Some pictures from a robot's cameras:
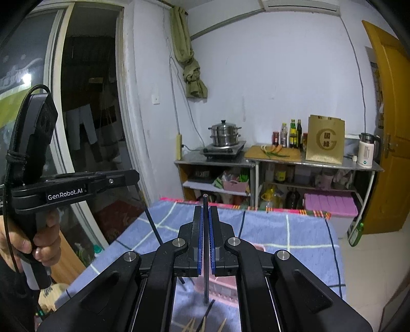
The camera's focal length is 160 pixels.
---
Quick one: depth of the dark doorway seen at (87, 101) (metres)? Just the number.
2.02
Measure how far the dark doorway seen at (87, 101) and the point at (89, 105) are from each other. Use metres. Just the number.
0.21
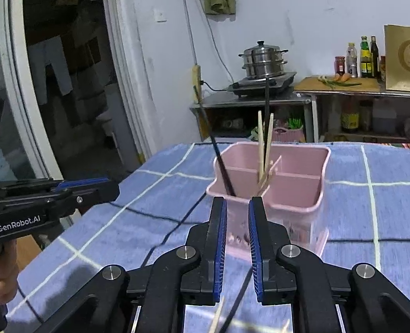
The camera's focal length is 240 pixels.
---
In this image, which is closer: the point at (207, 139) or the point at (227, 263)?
point at (227, 263)
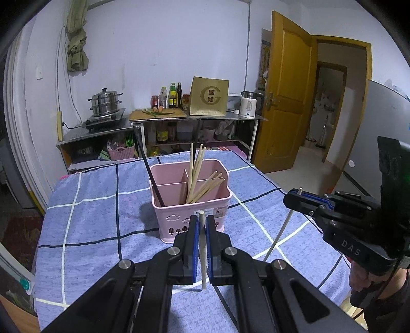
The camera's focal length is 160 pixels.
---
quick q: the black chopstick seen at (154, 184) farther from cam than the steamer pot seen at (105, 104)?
No.
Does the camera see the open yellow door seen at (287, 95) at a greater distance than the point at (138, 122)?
Yes.
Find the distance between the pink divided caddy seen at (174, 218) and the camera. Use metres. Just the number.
0.28
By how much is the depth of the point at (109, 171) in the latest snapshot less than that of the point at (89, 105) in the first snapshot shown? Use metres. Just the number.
1.46
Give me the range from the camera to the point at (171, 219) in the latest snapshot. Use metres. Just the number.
0.28
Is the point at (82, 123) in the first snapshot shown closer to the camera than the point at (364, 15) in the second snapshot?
No.
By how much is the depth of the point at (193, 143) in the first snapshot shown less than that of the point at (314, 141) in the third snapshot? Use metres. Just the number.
1.42
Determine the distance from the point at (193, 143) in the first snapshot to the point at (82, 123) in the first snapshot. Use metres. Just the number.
1.95
